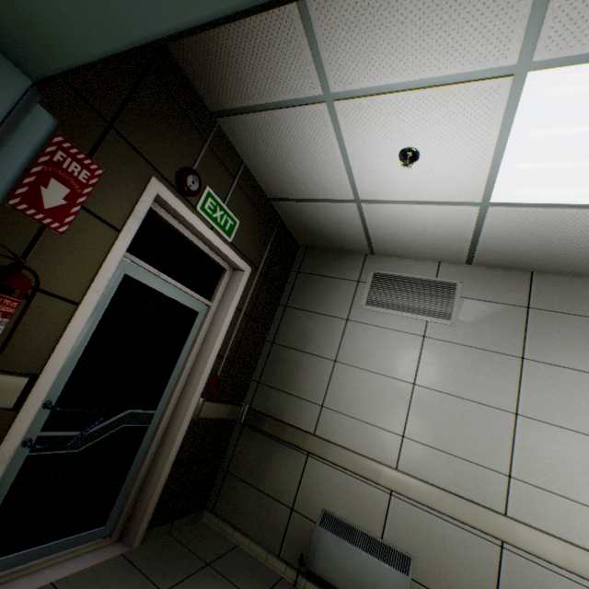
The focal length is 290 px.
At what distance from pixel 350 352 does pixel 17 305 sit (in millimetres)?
2695

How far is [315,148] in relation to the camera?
2287 millimetres

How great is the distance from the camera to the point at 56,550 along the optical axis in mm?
1980

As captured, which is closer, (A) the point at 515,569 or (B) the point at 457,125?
(B) the point at 457,125

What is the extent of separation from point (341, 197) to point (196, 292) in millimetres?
1608

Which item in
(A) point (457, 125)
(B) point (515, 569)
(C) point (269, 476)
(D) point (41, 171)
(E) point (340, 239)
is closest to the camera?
(D) point (41, 171)

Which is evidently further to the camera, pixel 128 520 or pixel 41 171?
pixel 128 520

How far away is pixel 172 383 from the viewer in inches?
103

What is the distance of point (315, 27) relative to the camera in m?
1.53

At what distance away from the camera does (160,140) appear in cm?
199

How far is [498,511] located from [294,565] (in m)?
1.78

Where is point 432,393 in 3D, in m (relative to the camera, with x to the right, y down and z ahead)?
(1.29, 0.93, 2.77)

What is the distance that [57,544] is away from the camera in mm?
1979

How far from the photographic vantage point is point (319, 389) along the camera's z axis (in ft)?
10.4

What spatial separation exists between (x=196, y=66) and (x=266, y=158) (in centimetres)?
81

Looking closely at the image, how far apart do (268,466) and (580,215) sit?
341 centimetres

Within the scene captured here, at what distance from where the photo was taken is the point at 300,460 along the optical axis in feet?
9.71

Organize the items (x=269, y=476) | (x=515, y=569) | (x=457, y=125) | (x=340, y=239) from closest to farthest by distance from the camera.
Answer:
1. (x=457, y=125)
2. (x=515, y=569)
3. (x=269, y=476)
4. (x=340, y=239)

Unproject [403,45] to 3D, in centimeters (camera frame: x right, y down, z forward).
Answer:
(55, -125, 148)

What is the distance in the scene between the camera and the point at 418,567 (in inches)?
91.9

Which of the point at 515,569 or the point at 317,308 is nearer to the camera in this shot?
the point at 515,569

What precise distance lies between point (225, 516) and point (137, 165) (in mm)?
3312

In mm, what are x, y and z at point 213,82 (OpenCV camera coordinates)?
(-562, -1463, 2031)
